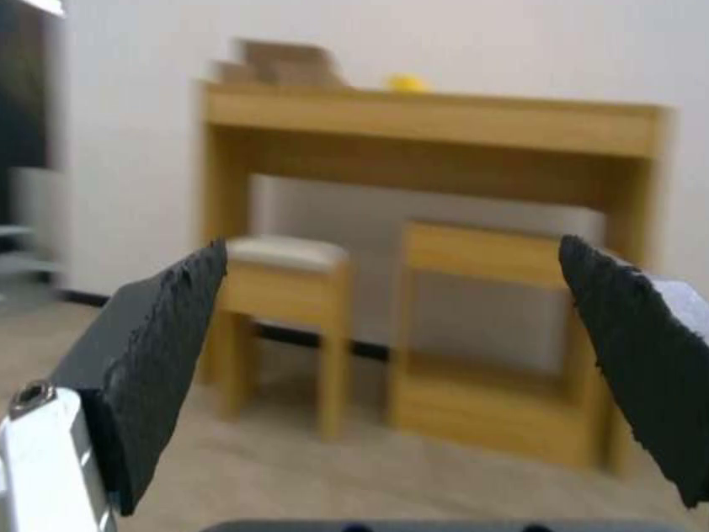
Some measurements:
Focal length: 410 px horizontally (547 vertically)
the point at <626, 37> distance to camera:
1.44 meters.
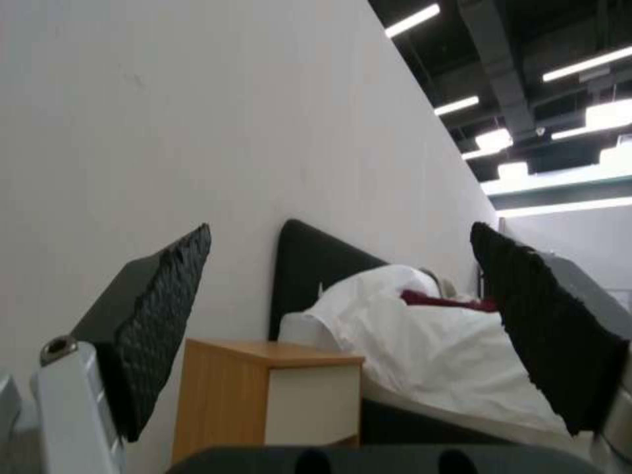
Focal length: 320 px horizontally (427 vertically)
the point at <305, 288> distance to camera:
1.43 meters.
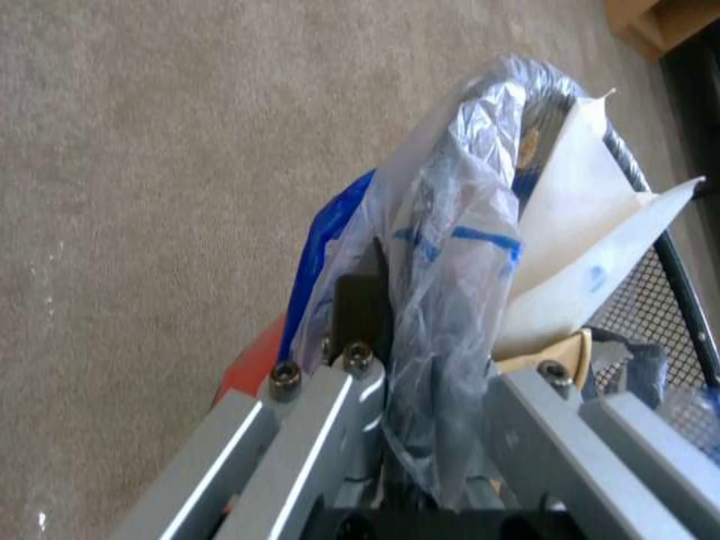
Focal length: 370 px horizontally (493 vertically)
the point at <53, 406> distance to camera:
0.34 meters.
